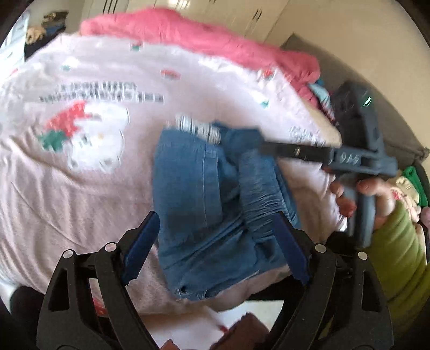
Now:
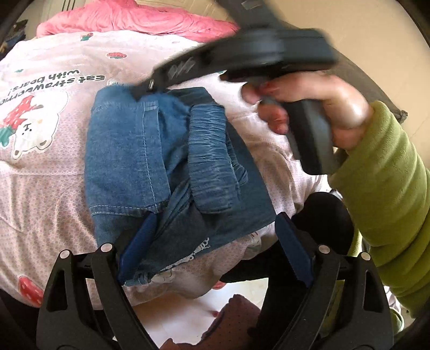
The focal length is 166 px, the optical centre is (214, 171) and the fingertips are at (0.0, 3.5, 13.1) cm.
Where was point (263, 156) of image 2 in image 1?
[302, 199]
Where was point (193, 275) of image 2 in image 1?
[235, 293]
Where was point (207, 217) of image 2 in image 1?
[257, 245]
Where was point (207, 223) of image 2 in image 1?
[257, 251]
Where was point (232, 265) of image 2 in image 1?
[264, 286]
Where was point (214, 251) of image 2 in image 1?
[257, 275]
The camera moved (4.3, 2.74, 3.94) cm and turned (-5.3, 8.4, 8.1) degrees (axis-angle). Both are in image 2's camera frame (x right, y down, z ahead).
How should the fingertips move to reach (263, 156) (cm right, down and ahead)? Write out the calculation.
Match in image 1: (302, 199)
Lens distortion: too large to triangulate
Estimated depth ≈ 24.7 cm
Right of the camera ≈ 7.6 cm
Down from the camera ≈ -2.4 cm
Offset = (right, down, depth) - fingertips = (7.6, -2.4, 24.7) - (0.0, 3.5, 13.1) = (7.6, -5.9, 11.6) cm
If I closed now, would that point be between the fingertips? no
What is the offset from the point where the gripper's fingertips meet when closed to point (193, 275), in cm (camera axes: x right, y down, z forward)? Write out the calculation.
Match in image 1: (235, 293)
Lens distortion: too large to triangulate
Estimated depth ≈ 13.8 cm
Right of the camera ≈ -2.1 cm
Down from the camera ≈ 10.1 cm
Offset = (right, down, depth) - fingertips = (-2.1, 10.1, 13.8) - (0.0, 3.5, 13.1) = (-2.1, 6.6, 0.7) cm
If I closed now, would that point be between the fingertips? no
